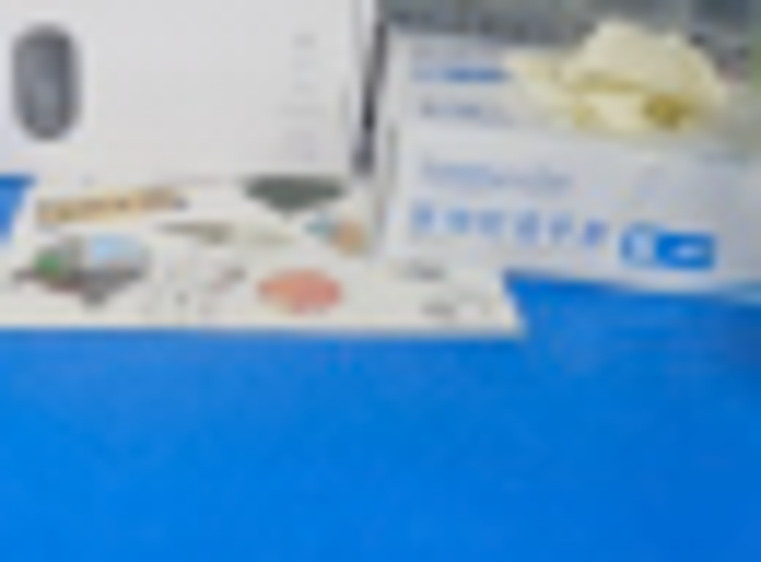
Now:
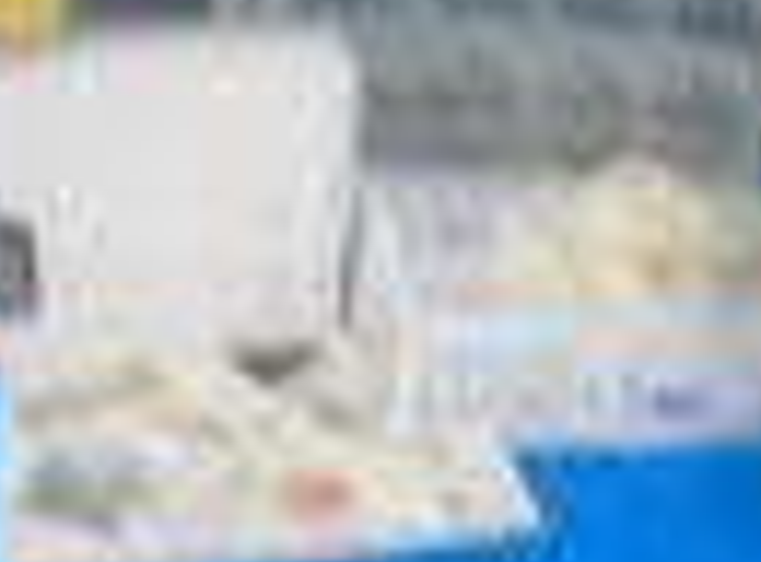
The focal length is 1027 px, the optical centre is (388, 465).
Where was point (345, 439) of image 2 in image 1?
[345, 253]
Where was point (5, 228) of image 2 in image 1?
[48, 38]
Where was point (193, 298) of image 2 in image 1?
[220, 129]
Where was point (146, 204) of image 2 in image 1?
[180, 30]
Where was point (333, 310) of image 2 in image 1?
[355, 152]
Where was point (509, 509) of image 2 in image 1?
[495, 318]
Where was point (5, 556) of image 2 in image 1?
out of view
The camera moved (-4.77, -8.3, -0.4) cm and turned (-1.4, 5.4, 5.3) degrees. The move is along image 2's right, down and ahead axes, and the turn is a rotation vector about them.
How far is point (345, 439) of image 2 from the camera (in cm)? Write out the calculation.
Same point in image 1: (345, 253)
Lens distortion: small
Corrected for the turn = (345, 253) rotated by (1.4, -5.4, -5.3) degrees = (226, 234)
Shift in y = 234 - 439 = -205 px
Pixels from centre = 234 - 465 = -231 px
Depth = (focal length * move down - pixels from centre * move ahead) / shift = (1027 * (-8.3) - (-231) * (-0.4)) / (-205) = (-8524.1 - 92.4) / (-205) = -8616.5 / (-205) = 42.0 cm
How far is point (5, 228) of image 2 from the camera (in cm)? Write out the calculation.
Same point in image 1: (48, 38)
Lens distortion: too large to triangulate
Depth ≈ 39.5 cm
